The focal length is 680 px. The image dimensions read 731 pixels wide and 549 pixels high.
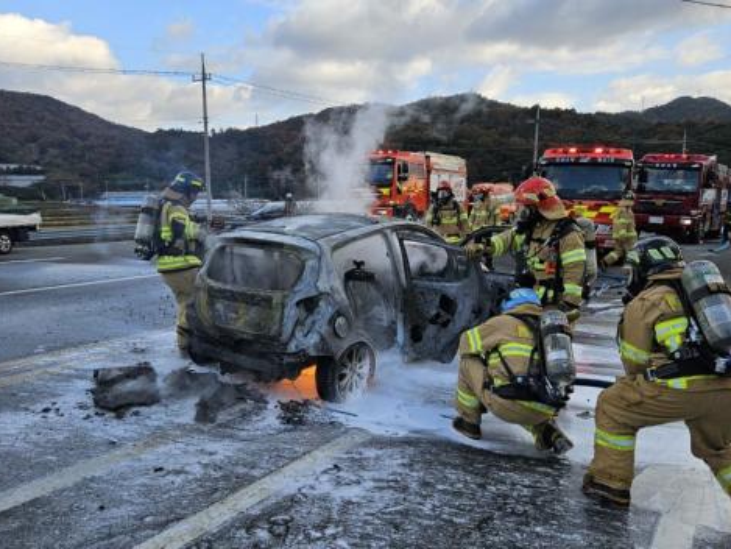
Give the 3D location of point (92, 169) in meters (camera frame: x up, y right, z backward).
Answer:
(9.54, -24.74, -61.09)

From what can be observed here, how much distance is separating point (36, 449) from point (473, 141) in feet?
209

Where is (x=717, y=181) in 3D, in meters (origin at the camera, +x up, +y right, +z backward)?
(3.09, 11.73, -22.86)

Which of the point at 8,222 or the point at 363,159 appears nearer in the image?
the point at 8,222

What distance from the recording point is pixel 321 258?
5.03 metres

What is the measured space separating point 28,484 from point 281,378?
175cm

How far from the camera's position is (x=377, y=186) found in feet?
80.0

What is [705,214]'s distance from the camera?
2118 cm

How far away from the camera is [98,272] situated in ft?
42.4

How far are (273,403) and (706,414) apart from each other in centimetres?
296

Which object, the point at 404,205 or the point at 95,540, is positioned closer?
the point at 95,540

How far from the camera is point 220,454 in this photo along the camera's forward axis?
4136 mm

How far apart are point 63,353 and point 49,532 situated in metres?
3.83

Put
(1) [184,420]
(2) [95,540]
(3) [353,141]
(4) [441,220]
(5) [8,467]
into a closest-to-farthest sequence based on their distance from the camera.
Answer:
(2) [95,540] → (5) [8,467] → (1) [184,420] → (4) [441,220] → (3) [353,141]

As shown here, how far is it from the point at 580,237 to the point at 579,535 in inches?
109

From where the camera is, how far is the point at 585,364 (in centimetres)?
665

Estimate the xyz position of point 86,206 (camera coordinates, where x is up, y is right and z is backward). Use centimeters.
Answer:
(344, -1417, -3420)

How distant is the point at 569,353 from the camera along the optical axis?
12.6 ft

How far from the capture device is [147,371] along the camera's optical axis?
5.48 metres

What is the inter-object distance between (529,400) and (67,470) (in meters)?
2.71

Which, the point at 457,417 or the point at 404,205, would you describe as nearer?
the point at 457,417

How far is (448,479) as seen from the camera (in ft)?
12.7

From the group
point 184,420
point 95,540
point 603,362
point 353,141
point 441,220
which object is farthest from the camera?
point 353,141
